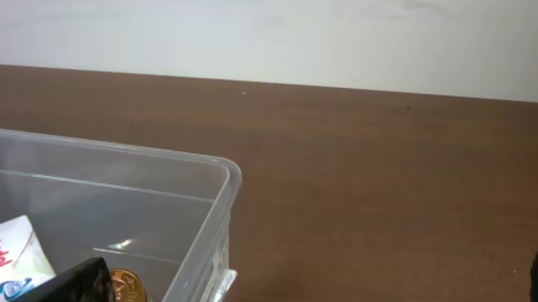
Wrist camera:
What is the projected distance from the fingertips to the container seen at <126, 203> along the approach direction in metres? No need to be exact. Number only. 0.17
Left or right: which way must the jaws travel to line up with the container seen at <126, 203>? left
